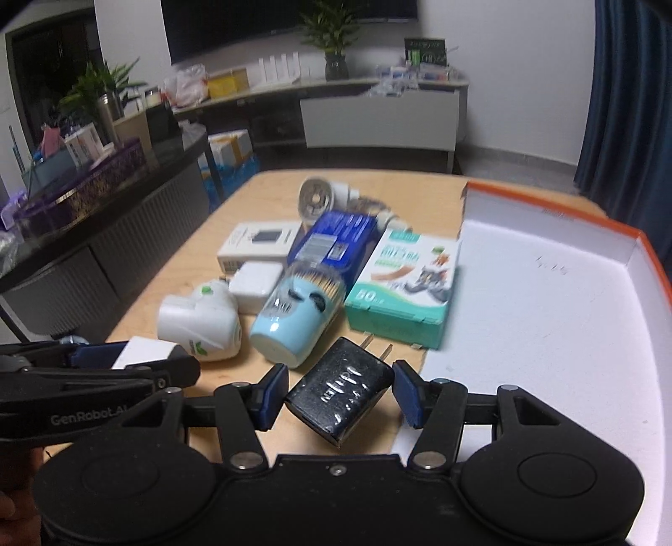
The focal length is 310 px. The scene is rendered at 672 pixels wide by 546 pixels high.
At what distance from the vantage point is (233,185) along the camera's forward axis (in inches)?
45.72

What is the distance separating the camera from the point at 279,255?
269 mm

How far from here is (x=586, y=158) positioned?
101.3 centimetres

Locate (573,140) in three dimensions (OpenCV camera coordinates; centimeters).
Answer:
(121.5, -80.5, 113.8)

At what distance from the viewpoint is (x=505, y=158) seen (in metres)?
1.364

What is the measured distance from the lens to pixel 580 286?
0.773 ft

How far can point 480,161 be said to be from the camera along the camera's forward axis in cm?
137.1

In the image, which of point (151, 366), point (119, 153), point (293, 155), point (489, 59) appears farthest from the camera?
point (293, 155)

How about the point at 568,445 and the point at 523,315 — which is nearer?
the point at 568,445

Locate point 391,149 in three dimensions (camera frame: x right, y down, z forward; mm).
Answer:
(268, -756, 1490)

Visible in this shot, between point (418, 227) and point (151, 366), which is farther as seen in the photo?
point (418, 227)

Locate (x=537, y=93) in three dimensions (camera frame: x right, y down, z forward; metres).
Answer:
(0.955, -0.974, 1.047)

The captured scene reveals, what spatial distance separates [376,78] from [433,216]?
42.38 inches

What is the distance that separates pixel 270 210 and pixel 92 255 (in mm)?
354

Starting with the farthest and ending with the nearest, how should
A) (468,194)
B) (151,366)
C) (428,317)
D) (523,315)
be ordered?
(468,194)
(523,315)
(428,317)
(151,366)

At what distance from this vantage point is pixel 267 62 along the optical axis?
1217 mm

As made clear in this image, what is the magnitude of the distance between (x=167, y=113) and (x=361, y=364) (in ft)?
2.651

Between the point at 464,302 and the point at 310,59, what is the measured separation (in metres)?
1.513

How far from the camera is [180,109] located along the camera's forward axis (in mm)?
1184

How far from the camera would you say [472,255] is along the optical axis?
0.921ft

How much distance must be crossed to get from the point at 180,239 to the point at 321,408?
0.607m

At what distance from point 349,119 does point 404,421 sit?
3.657 feet
